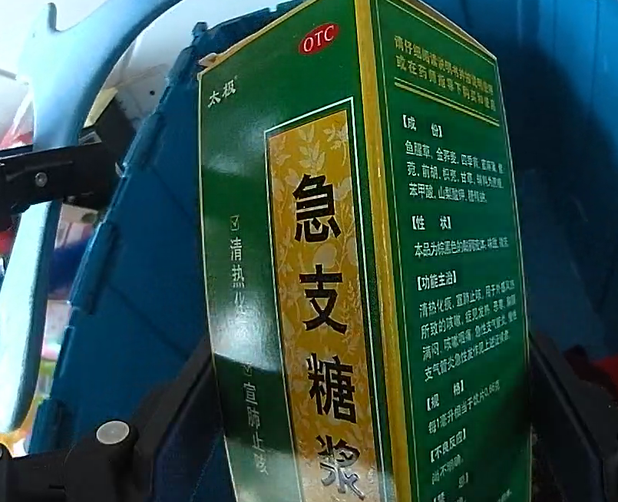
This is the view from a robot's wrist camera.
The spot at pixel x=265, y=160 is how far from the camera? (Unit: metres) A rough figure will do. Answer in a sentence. The camera sees the spot at pixel x=265, y=160 at a depth of 0.09 meters.
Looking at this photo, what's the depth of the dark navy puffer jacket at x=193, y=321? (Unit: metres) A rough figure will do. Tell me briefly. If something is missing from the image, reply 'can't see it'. can't see it
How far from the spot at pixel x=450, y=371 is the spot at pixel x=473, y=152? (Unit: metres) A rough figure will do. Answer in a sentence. The actual distance between the spot at pixel x=473, y=152 and the spot at pixel x=450, y=371 is close to 0.05 meters.
